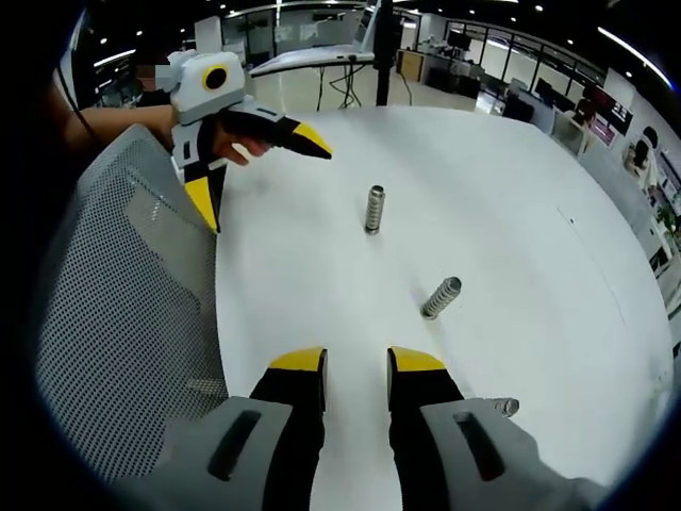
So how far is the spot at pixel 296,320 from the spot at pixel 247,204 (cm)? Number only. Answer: 17.6
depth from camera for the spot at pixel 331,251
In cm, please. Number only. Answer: 23.1
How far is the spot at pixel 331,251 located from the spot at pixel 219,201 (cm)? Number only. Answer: 19.7
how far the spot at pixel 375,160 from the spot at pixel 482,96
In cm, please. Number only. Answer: 479.6
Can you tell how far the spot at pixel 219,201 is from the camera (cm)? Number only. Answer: 28.9
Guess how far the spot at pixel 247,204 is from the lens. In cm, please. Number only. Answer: 27.5
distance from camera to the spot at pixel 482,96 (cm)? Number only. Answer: 308.5
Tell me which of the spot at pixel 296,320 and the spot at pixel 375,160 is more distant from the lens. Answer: spot at pixel 375,160
